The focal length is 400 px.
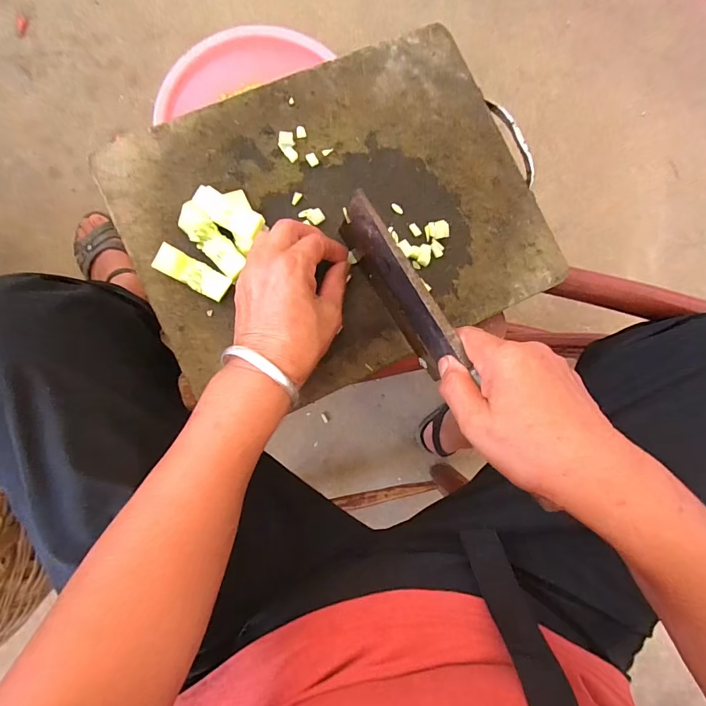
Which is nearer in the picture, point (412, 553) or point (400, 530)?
point (412, 553)

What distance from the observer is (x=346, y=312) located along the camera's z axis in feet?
1.177

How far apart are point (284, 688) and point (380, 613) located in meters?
0.073

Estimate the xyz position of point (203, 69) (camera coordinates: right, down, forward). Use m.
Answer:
(-0.233, -0.440, 0.629)

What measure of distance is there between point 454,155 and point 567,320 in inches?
21.50

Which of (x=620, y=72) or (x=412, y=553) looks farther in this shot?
(x=620, y=72)

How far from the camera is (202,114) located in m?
0.364

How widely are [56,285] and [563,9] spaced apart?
102.0 centimetres

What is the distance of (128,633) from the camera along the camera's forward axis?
0.657 ft

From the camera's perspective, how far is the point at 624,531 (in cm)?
20.1

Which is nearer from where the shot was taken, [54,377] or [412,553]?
[54,377]

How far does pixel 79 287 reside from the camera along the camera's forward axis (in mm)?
301

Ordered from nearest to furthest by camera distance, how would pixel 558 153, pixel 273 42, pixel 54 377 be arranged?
1. pixel 54 377
2. pixel 273 42
3. pixel 558 153

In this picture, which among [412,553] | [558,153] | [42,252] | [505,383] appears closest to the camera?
[505,383]

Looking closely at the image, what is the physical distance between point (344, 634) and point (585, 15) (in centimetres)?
111.6

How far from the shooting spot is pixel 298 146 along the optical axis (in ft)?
1.201

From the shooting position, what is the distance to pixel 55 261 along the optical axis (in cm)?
73.6

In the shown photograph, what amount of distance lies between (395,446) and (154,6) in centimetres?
93.4

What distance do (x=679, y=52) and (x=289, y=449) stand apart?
1.122m

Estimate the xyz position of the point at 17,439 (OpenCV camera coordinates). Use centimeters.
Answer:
(-21.3, 5.5, 25.7)

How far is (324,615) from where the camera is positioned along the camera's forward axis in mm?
278

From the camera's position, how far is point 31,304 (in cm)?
26.7

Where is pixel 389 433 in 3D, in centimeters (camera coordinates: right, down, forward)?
(6.7, 15.0, 75.3)
